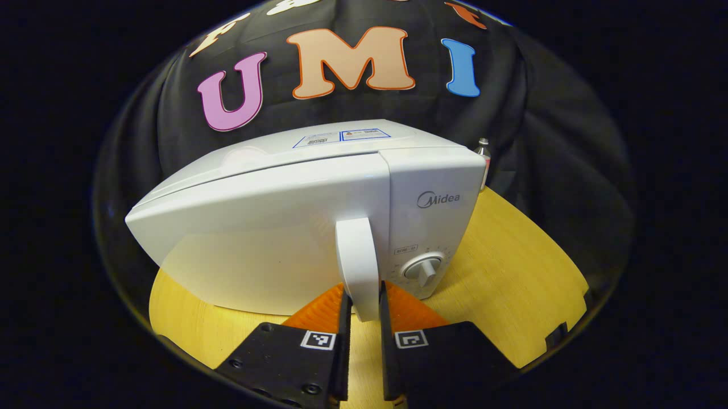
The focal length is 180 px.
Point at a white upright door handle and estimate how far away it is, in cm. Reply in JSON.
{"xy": [358, 267], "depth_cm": 9.6}
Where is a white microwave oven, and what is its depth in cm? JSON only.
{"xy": [296, 227], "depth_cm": 10.6}
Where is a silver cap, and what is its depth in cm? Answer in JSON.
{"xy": [484, 142], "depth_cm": 39.8}
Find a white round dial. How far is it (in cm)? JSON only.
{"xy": [424, 270], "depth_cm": 14.5}
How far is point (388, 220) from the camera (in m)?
0.11
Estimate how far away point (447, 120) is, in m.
0.48
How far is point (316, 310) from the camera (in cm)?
9.2
